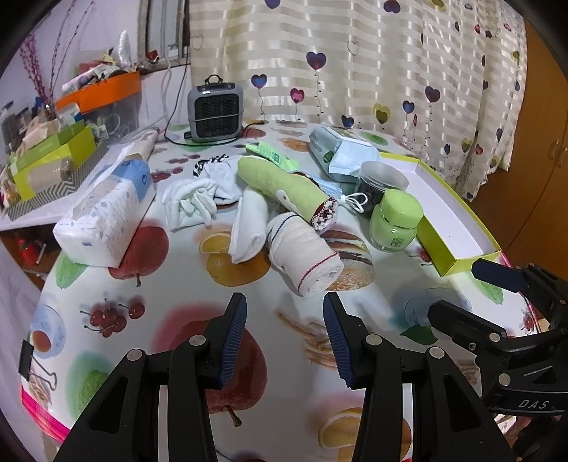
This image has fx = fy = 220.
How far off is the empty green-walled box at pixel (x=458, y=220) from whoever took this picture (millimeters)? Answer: It's about 309 millimeters away.
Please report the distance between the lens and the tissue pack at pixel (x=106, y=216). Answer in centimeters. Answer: 16.8 centimeters from the camera.
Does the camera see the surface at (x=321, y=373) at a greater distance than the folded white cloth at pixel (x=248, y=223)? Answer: No.
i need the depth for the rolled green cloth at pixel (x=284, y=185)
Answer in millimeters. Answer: Close to 202 millimeters.
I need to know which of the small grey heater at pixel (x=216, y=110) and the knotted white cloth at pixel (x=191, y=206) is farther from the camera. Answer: Farther: the small grey heater
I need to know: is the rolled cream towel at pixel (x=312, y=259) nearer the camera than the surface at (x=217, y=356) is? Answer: No.
